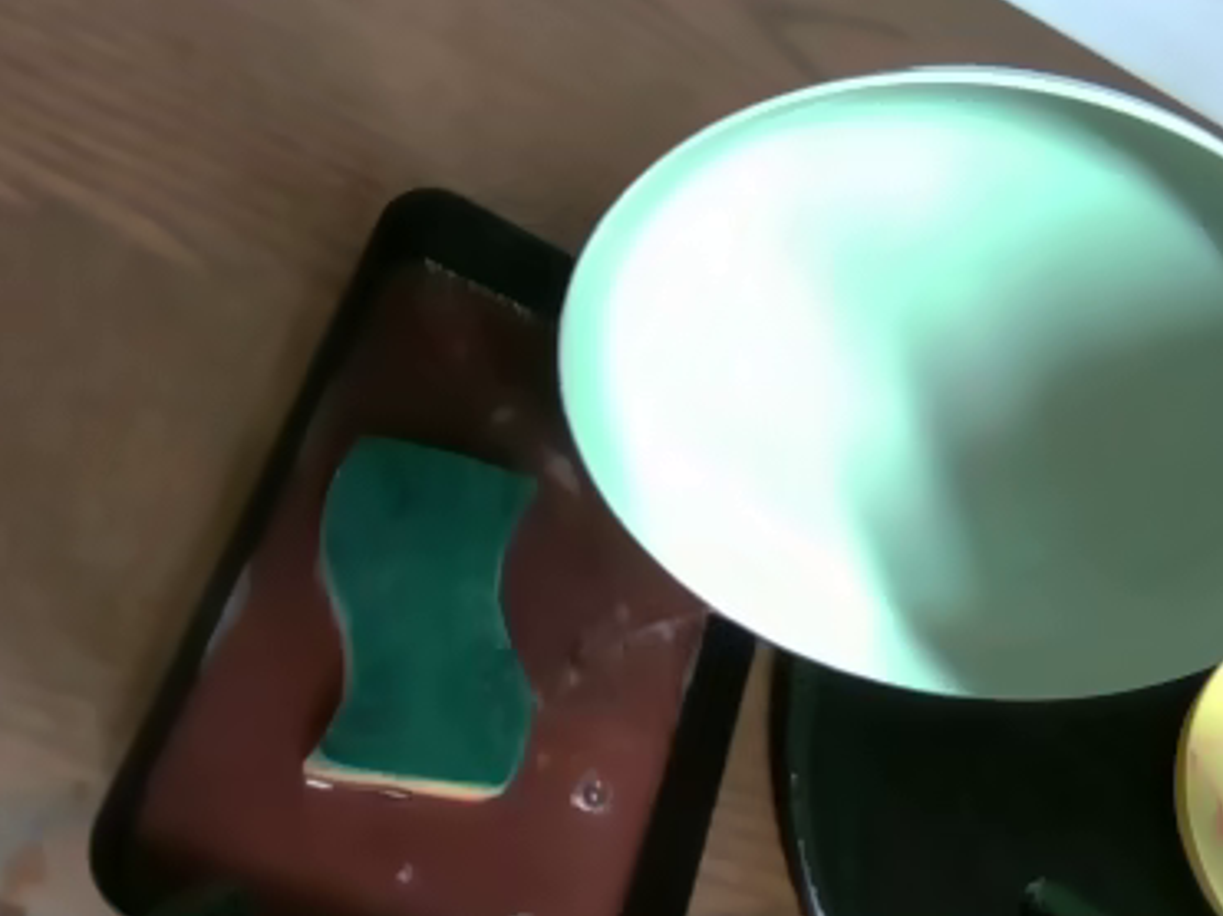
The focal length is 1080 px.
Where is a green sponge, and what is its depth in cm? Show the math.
Position in the image: (420, 611)
Edge pixels: (418, 787), (438, 448)
Apparent size = √((438 − 418)² + (787 − 448)²) = 340 px
Actual size ≈ 11.6 cm
Distance = focal length × actual size / apparent size = 1080 × 11.6 / 340 = 36.8 cm
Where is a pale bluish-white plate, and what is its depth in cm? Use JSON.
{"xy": [987, 357], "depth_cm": 24.5}
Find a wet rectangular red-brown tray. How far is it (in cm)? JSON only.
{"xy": [196, 739], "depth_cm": 35.2}
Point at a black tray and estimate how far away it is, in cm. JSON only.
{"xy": [954, 855], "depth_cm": 46.2}
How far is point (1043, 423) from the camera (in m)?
0.255
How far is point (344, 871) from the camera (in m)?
0.362
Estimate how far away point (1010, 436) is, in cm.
26.0
